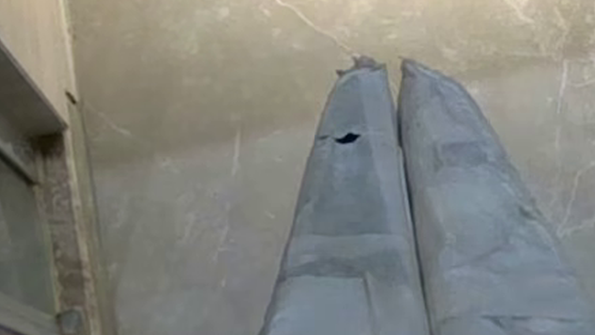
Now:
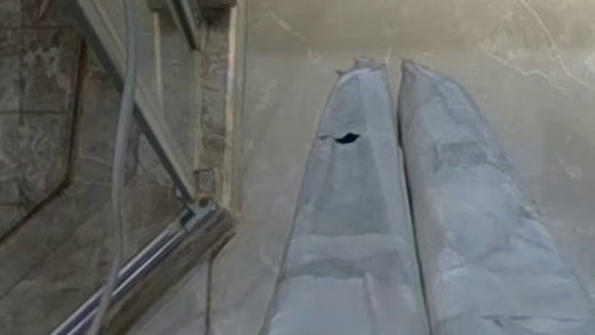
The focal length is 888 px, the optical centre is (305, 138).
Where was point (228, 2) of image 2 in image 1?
[57, 127]
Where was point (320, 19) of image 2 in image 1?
[162, 118]
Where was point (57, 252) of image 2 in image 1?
out of view
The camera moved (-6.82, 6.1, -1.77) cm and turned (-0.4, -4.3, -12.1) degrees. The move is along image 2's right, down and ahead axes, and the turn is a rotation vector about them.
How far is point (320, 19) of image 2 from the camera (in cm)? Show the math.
In image 1: (162, 118)
Lens distortion: small
With the camera's turn undone = (162, 118) rotated by (0.4, 4.3, 12.1) degrees = (237, 90)
Shift in x = 237 − 320 = -83 px
Pixels from centre = 237 − 305 = -68 px
Depth = (focal length × move right − pixels from centre × move ahead) / shift = (888 × (-6.82) − (-68) × (-1.77)) / (-83) = (-6056.16 − 120.36) / (-83) = -6176.52 / (-83) = 74.4 cm
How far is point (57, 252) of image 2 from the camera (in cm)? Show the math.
In image 1: out of view, so can't triangulate
Depth ≈ 65.4 cm
